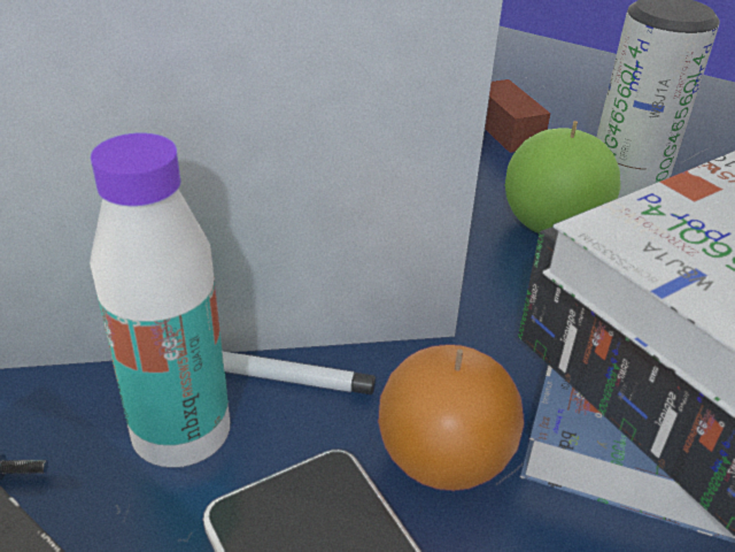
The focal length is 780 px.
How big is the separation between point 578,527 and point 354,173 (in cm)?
18.4

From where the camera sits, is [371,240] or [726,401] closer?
[726,401]

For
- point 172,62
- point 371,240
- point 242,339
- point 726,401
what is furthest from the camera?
point 242,339

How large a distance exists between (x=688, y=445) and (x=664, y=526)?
0.165ft

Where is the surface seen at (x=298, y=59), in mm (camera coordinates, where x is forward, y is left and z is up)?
(317, 28, 88)

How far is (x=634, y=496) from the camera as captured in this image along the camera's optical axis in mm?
338

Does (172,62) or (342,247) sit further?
(342,247)

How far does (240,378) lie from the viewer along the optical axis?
15.61 inches

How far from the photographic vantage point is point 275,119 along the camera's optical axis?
33.2 centimetres

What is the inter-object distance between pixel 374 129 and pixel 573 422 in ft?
0.51

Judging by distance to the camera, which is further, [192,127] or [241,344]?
[241,344]

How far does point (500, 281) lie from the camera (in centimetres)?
46.7

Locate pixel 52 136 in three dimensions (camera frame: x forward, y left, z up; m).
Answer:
(0.322, 0.131, 0.058)

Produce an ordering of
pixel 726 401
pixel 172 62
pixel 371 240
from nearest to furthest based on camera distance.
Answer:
1. pixel 726 401
2. pixel 172 62
3. pixel 371 240

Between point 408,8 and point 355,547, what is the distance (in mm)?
218

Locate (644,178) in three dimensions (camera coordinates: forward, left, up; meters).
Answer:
(0.504, -0.180, 0.063)

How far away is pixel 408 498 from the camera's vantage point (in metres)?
0.34

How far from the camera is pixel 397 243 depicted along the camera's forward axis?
15.05 inches

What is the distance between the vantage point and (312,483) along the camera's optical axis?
1.108 ft

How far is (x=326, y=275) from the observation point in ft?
1.27

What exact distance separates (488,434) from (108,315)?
0.16 meters

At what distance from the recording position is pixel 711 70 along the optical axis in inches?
103.81
